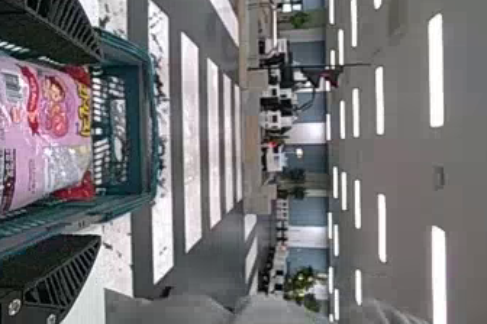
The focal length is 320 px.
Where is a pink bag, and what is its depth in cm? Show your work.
Position in the image: (19, 135)
Edges: (23, 61), (23, 206)
Size in pixels = 206 - 61 = 145 px
Actual size: about 13.4 cm
Depth = focal length * actual size / size in pixels = 320 * 13.4 / 145 = 29.6 cm
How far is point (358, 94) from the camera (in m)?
7.822
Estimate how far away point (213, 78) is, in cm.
440.9
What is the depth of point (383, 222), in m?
5.792
